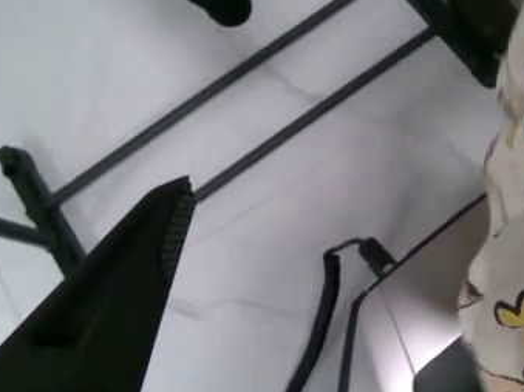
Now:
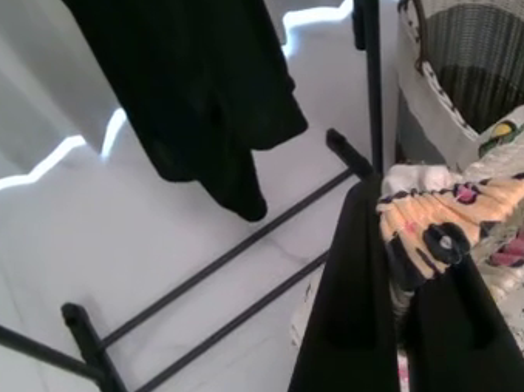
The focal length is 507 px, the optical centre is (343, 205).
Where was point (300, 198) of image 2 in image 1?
[312, 11]
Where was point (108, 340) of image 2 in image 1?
[62, 194]
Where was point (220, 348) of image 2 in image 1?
[205, 208]
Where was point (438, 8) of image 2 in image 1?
out of view
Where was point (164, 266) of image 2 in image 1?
[129, 100]
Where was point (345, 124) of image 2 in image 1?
out of view
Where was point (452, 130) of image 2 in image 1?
out of view
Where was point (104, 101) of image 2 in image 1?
out of view
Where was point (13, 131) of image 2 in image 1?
out of view
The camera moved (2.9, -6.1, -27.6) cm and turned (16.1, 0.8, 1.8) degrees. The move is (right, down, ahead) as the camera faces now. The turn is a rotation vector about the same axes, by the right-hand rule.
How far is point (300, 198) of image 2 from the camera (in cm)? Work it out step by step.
Same point in image 1: (312, 11)
Lens distortion: small
Without the rotation = (312, 11) rotated by (-16.1, -0.8, -1.8) degrees = (303, 163)
Disparity in y = 163 - 198 = -35 px
Pixels from centre = 163 - 205 = -42 px
Depth = (focal length * move down - pixels from centre * move ahead) / disparity = (507 * (-6.1) - (-42) * (-27.6)) / (-35) = (-3092.7 - 1159.2) / (-35) = -4251.9 / (-35) = 121.5 cm
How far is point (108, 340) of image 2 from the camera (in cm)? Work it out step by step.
Same point in image 1: (62, 194)
Lens distortion: small
Without the rotation = (62, 194) rotated by (-16.1, -0.8, -1.8) degrees = (44, 350)
Disparity in x = 44 - 108 = -64 px
Pixels from centre = 44 - 343 = -299 px
Depth = (focal length * move right - pixels from centre * move ahead) / disparity = (507 * 2.9 - (-299) * (-27.6)) / (-64) = (1470.3 - 8252.4) / (-64) = -6782.1 / (-64) = 106.0 cm
